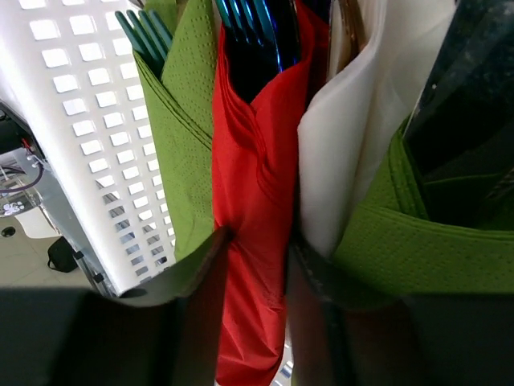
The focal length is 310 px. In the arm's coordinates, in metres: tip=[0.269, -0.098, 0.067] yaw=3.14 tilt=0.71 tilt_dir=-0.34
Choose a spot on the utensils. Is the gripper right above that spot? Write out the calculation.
Utensils: at (257, 36)
Going straight down, the gripper lands at: (255, 234)
Error right in the image ≈ 0.000 m
Error up in the image ≈ 0.085 m
Image right, in the arm's axes = (cos(yaw), sin(yaw)) = (cos(3.14), sin(3.14)) = (-1.000, 0.002)
Image up, in the arm's axes = (-sin(yaw), cos(yaw)) = (-0.002, -1.000)
Move = error right × image right + error up × image up = 0.000 × (-1.000, 0.002) + 0.085 × (-0.002, -1.000) = (0.000, -0.085) m
Goal = tip + move = (0.269, -0.098) + (0.000, -0.085) = (0.269, -0.183) m
Length of the move = √(0.000² + (-0.085)²) = 0.085 m
Lined up (within 0.02 m)? 0.085 ≥ 0.02, so no
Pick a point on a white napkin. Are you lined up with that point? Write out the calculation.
White napkin: at (345, 121)
Going straight down, the gripper lands at: (255, 234)
Error right in the image ≈ 0.037 m
Error up in the image ≈ 0.069 m
Image right, in the arm's axes = (cos(yaw), sin(yaw)) = (cos(3.14), sin(3.14)) = (-1.000, 0.002)
Image up, in the arm's axes = (-sin(yaw), cos(yaw)) = (-0.002, -1.000)
Move = error right × image right + error up × image up = 0.037 × (-1.000, 0.002) + 0.069 × (-0.002, -1.000) = (-0.037, -0.069) m
Goal = tip + move = (0.269, -0.098) + (-0.037, -0.069) = (0.232, -0.167) m
Length of the move = √((-0.037)² + (-0.069)²) = 0.078 m
Lined up (within 0.02 m)? 0.078 ≥ 0.02, so no
